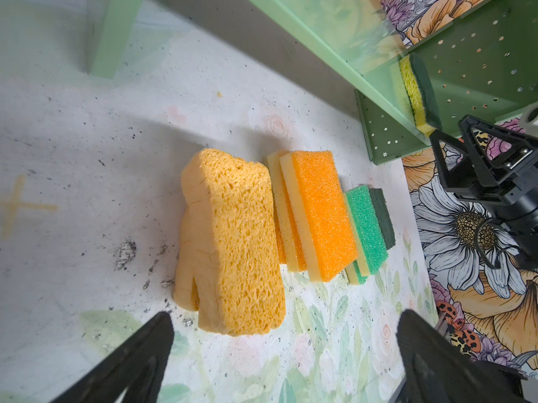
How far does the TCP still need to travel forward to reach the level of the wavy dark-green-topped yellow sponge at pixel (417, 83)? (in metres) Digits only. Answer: 0.311
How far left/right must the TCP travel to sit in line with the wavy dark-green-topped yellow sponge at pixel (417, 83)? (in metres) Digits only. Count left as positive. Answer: -0.198
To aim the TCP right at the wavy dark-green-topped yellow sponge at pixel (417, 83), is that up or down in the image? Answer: up
